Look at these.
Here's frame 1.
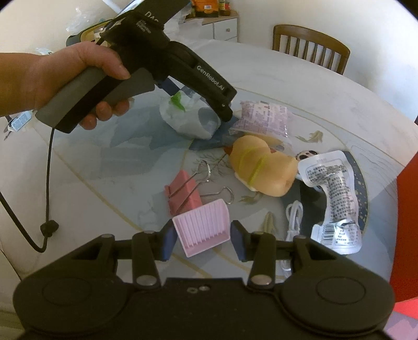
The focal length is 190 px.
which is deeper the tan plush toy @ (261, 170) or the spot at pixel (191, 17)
The spot at pixel (191, 17).
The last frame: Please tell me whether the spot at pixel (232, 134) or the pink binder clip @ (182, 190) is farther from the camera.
The spot at pixel (232, 134).
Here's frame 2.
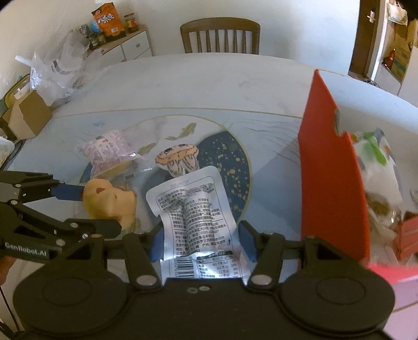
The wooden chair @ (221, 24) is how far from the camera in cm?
83.4 centimeters.
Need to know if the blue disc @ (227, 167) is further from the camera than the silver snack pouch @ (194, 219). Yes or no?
Yes.
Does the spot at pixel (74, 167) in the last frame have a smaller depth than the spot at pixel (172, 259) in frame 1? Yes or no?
No.
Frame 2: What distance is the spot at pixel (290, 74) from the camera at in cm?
37.5 centimeters.
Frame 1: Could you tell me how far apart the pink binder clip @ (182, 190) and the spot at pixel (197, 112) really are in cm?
10.5 centimeters.
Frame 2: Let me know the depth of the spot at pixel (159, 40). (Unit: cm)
100.9 centimeters.
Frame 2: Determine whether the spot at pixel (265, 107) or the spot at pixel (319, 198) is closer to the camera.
The spot at pixel (319, 198).
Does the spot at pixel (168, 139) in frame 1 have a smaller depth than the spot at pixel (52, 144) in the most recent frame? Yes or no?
Yes.
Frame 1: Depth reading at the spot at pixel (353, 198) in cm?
16.1 centimeters.
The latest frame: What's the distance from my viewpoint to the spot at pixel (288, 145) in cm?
25.0 centimeters.
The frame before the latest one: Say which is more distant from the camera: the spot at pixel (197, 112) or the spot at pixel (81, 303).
The spot at pixel (197, 112).
